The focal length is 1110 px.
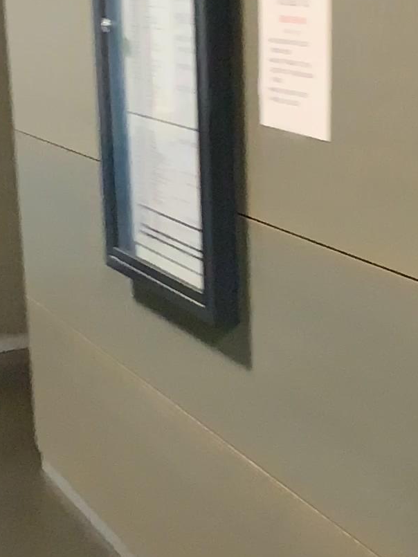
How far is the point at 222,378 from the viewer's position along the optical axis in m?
2.30

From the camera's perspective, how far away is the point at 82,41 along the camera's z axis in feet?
8.62

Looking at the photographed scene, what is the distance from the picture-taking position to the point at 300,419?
2.05 meters

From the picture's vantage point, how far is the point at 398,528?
182 centimetres

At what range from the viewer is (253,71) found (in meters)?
1.97

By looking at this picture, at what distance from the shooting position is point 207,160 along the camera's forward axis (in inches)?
83.0

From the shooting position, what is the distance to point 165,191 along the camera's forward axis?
239cm

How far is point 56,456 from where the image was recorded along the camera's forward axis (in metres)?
3.30

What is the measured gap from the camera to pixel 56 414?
324 cm
